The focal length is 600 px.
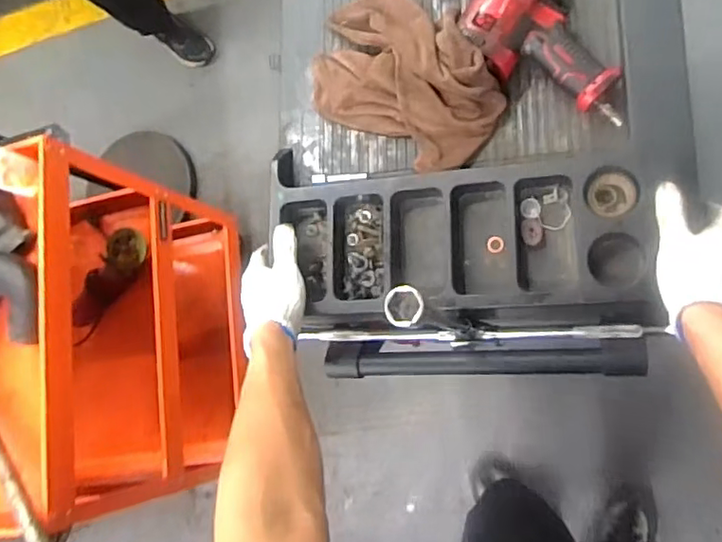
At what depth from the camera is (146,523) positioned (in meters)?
1.672

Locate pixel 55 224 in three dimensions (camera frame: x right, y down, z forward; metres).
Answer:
(-0.529, -0.082, 1.074)

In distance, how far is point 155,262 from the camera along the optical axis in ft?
4.325

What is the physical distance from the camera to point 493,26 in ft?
2.043

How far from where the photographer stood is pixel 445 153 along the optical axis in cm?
67.4

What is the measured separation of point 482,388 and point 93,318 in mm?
913

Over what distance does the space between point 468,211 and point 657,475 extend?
1014mm

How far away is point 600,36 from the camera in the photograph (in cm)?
64.4

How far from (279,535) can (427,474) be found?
1.134m

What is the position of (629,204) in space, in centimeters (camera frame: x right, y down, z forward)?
(27.5, -6.8, 59.3)

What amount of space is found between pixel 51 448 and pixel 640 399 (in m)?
1.178

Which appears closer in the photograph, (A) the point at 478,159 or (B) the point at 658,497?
(A) the point at 478,159

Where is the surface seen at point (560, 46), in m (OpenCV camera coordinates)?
(0.211, -0.236, 0.616)

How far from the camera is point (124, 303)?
1.363 m

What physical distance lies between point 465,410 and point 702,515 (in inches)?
22.16

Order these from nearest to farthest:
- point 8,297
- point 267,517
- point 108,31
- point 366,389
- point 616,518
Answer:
point 267,517
point 8,297
point 616,518
point 366,389
point 108,31

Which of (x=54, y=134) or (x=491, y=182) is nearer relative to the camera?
(x=491, y=182)

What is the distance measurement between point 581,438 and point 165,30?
5.427 ft

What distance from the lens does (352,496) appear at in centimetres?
150.2

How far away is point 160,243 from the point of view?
1350 mm

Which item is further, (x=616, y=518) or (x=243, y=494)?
(x=616, y=518)

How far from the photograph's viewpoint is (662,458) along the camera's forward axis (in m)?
1.317

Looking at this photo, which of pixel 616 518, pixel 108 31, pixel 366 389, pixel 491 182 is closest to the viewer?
pixel 491 182
